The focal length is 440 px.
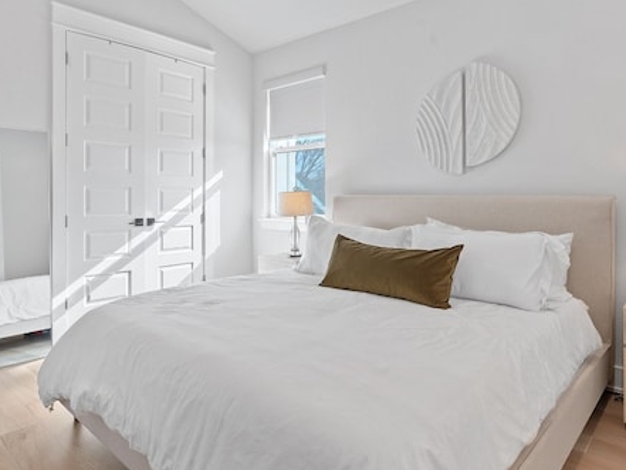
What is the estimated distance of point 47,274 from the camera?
354 cm

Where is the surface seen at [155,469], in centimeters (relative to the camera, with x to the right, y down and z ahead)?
(-50, 75, 148)

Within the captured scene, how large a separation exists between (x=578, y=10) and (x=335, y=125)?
205cm

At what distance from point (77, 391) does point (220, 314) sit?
654mm

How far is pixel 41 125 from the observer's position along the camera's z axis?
11.4 ft

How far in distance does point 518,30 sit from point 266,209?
2909 millimetres

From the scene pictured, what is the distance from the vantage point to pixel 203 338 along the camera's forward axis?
5.46 ft

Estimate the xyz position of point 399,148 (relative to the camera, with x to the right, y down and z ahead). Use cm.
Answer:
(71, -71, 352)

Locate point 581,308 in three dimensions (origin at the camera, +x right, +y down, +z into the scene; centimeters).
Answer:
(143, 39, 224)

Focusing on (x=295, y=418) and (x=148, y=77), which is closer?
(x=295, y=418)

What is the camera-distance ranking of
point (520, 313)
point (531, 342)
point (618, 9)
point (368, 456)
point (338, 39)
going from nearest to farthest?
point (368, 456), point (531, 342), point (520, 313), point (618, 9), point (338, 39)

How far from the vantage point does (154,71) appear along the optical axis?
4016 millimetres

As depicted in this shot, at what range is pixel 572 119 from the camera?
260 cm

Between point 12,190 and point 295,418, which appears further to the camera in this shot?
point 12,190

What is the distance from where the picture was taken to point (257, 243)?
15.9 feet

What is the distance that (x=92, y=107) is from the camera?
369 centimetres

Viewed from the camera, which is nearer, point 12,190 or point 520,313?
point 520,313

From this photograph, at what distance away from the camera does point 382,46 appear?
356 centimetres

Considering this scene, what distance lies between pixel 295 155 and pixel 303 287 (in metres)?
2.25

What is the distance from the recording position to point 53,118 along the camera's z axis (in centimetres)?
350

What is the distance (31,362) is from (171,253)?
1.33 meters

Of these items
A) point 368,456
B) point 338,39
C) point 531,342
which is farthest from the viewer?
point 338,39

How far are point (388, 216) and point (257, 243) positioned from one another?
1.89m
